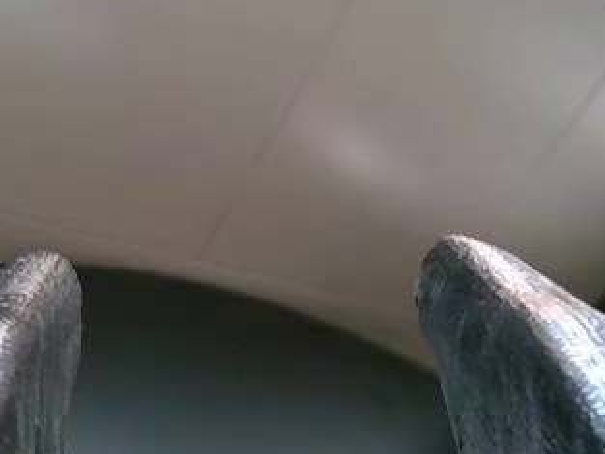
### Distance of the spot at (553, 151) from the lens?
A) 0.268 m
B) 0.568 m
B

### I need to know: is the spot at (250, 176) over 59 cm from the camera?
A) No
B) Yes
A

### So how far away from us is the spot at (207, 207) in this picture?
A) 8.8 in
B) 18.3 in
B

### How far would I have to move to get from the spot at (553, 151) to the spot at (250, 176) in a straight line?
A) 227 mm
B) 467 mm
A

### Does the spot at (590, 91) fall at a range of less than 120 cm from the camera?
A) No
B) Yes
B

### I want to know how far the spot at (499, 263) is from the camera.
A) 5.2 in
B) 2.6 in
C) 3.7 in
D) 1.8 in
C

